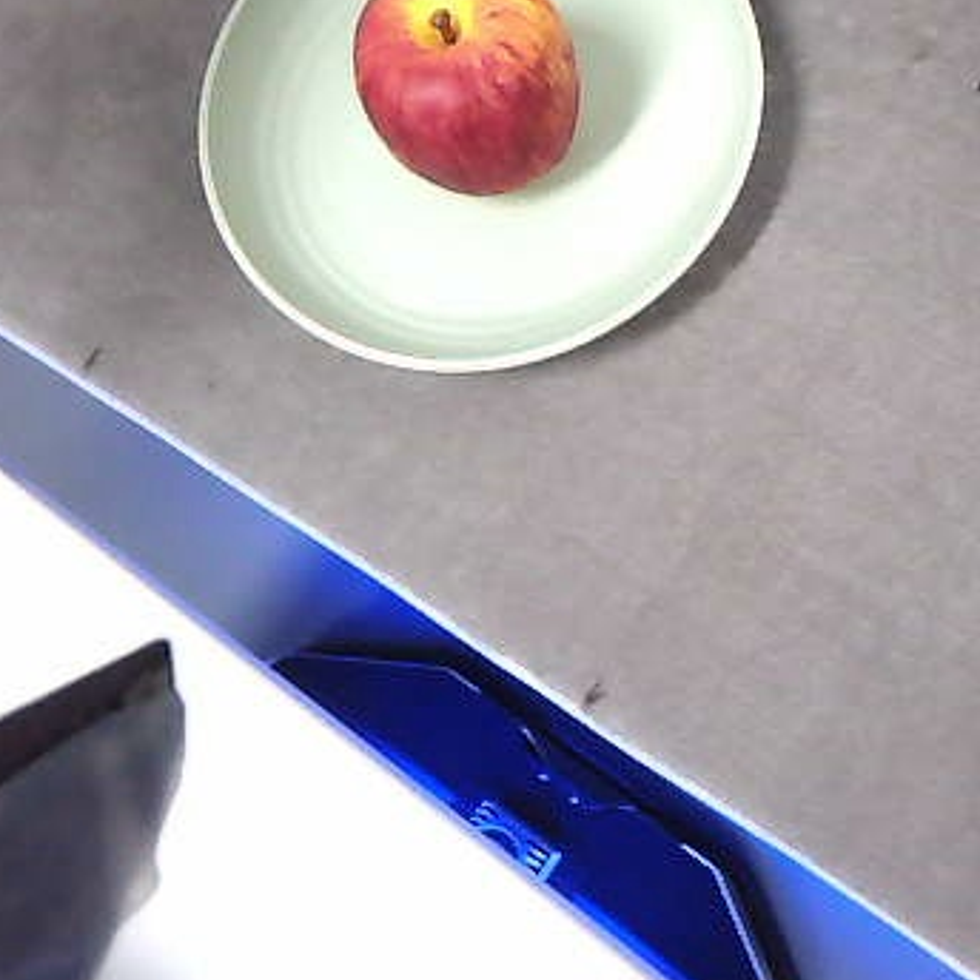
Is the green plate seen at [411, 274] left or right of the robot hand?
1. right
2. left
2

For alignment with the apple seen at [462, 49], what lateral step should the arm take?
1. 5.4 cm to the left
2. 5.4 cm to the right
1

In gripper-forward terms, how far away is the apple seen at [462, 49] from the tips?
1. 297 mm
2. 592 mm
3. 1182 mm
1

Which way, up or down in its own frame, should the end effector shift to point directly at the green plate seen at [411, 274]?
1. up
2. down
2

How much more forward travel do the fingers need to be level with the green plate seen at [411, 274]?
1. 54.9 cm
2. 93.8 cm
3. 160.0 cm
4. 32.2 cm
4

